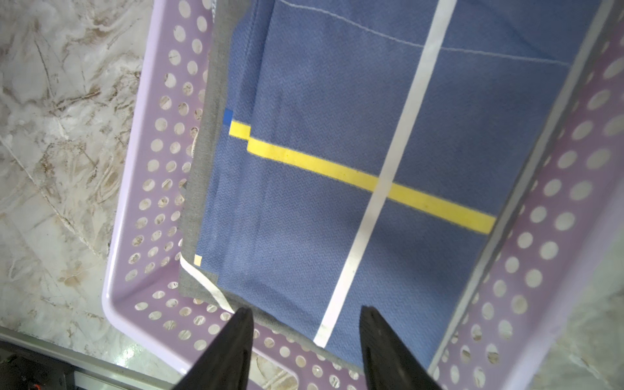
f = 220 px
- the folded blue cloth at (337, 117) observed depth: 12.9 cm
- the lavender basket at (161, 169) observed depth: 16.9 cm
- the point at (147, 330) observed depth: 16.4 cm
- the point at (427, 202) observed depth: 11.9 cm
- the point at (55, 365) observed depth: 31.7 cm
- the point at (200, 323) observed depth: 18.1 cm
